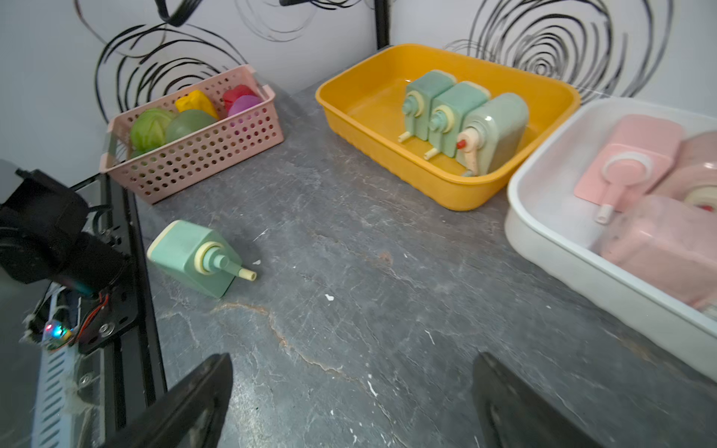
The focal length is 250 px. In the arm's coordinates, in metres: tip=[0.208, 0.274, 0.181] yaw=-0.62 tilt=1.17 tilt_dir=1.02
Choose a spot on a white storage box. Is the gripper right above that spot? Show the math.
White storage box: at (568, 150)
Where the gripper would land: (385, 415)
Error right in the picture ≈ 0.269 m
Error up in the picture ≈ 0.263 m
Picture right, in the arm's axes = (cos(yaw), sin(yaw)) = (cos(-0.62), sin(-0.62)) = (0.814, -0.581)
Picture up, in the arm's axes = (-sin(yaw), cos(yaw)) = (0.581, 0.814)
Move = error right × picture right + error up × picture up = 0.269 × (0.814, -0.581) + 0.263 × (0.581, 0.814) = (0.372, 0.058) m
Target = tip + move = (0.208, 0.274) + (0.372, 0.058) = (0.580, 0.332) m
Distance to move = √(0.372² + 0.058²) = 0.376 m
Lined up (within 0.02 m)? 0.376 ≥ 0.02, so no
